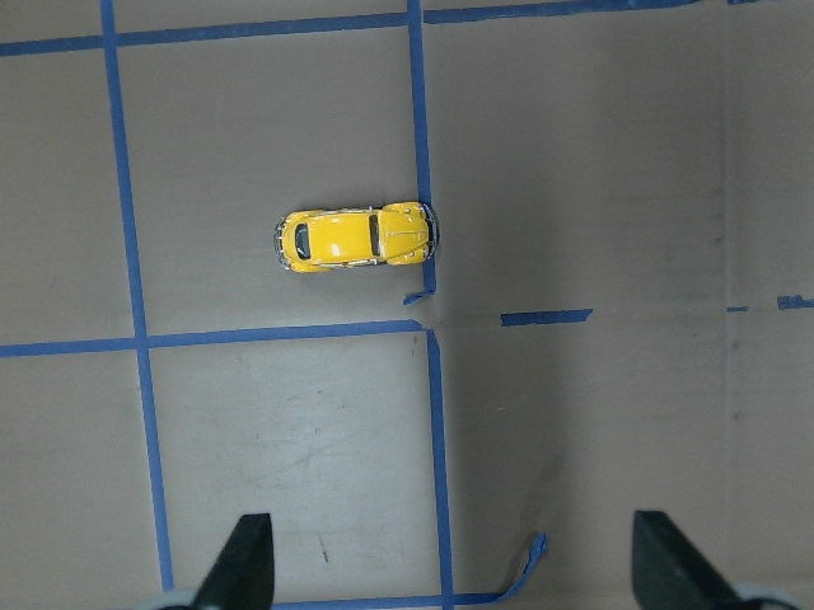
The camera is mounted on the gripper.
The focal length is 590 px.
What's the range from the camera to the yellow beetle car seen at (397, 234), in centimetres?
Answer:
Around 44.7 cm.
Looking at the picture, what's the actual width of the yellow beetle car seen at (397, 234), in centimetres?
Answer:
About 4.3 cm.
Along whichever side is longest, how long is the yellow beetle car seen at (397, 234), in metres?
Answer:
I'd say 0.128 m.
